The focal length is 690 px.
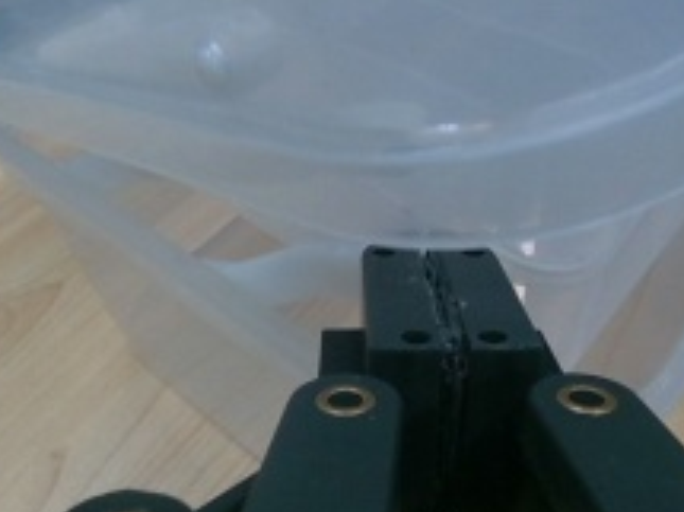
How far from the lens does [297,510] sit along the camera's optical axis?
2.38 inches

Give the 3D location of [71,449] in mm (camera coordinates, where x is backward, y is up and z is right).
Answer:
(-225, -63, -88)

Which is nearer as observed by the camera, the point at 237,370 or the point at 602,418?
the point at 602,418

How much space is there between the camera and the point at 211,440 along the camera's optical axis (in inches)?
8.73

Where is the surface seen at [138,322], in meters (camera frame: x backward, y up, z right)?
(-0.240, -0.023, -0.070)

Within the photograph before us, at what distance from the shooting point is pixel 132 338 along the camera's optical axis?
246 millimetres

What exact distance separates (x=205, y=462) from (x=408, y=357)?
0.495ft

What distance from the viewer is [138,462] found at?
0.719ft

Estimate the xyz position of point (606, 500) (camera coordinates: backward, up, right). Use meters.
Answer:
(-0.059, -0.022, 0.023)

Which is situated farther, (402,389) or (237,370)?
(237,370)

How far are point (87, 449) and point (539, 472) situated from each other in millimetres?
188

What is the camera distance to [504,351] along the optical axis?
8.4 cm

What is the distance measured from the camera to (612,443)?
0.221ft

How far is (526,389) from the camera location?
0.278ft

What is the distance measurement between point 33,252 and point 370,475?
26.1cm

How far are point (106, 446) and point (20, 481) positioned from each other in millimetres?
28

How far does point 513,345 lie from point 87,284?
0.225 meters

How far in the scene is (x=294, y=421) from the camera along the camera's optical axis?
74 millimetres

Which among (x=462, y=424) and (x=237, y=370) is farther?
(x=237, y=370)

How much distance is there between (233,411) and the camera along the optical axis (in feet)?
0.724

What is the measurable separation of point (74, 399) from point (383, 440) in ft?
0.642
